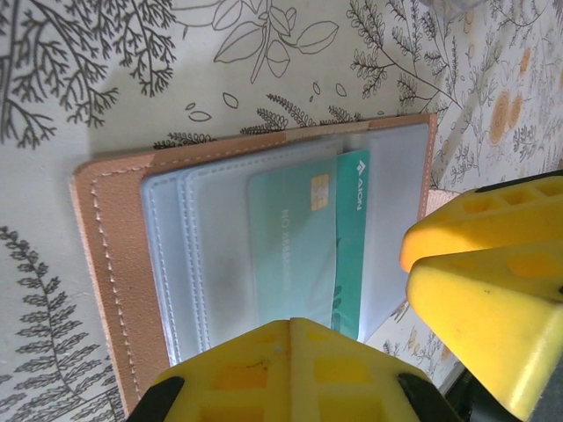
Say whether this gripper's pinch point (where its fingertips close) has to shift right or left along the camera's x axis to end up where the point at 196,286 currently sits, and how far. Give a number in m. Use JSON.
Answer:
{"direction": "left", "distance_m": 0.025}

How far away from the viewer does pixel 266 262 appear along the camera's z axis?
0.345ft

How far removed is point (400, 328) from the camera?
22.0 cm

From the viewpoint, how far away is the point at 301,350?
0.073 metres

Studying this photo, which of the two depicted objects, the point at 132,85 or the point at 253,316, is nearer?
the point at 132,85

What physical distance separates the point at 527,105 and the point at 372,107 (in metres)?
0.254

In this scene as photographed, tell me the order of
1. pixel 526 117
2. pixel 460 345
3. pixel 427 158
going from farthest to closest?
pixel 526 117 → pixel 427 158 → pixel 460 345

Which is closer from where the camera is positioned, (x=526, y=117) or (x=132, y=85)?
(x=132, y=85)

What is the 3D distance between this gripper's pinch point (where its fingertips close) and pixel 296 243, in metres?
0.030

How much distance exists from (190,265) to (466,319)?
7.2 cm

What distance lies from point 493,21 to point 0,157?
0.825 feet

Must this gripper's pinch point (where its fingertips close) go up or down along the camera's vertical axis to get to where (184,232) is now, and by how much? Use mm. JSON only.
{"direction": "up", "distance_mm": 29}

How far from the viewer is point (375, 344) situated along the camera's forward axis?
0.648 ft

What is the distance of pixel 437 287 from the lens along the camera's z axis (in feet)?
0.303

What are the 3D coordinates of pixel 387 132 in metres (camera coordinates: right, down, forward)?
(0.042, -0.032, 0.139)

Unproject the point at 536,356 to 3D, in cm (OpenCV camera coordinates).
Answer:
(5.5, 3.2, 7.5)

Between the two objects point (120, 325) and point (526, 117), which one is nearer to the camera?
point (120, 325)

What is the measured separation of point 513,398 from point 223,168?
0.090 metres

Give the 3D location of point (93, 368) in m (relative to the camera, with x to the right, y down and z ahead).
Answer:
(-0.047, 0.039, 0.083)

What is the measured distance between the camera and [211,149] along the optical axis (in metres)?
0.089

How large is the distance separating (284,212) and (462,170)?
17.4 centimetres

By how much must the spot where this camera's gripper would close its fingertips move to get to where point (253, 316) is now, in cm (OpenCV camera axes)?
(-1.1, -0.1, 1.3)

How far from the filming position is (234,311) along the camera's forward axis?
0.102m

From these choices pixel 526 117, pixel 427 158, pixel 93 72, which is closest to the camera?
pixel 93 72

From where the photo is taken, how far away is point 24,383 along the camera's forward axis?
0.073 metres

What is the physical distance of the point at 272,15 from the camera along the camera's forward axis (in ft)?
0.308

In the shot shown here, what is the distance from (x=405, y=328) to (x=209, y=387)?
195 millimetres
